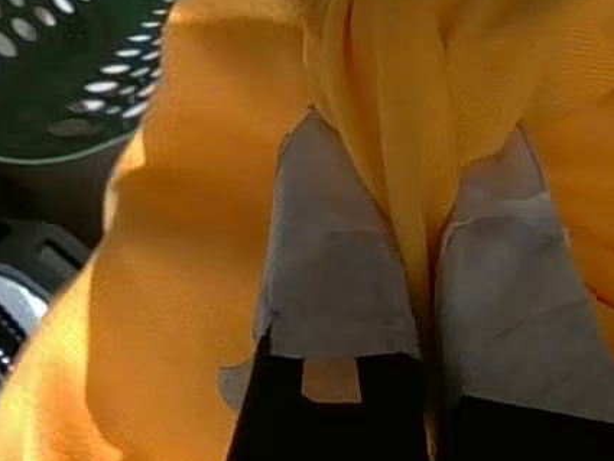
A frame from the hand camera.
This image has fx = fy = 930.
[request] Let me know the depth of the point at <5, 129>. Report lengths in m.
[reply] around 0.476m
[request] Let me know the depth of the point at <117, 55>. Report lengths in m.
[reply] around 0.580m
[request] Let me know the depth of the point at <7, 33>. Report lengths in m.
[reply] around 0.543m
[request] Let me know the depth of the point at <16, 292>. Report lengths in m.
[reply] around 0.551m
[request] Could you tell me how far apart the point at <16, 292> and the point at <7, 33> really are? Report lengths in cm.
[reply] around 15.0cm
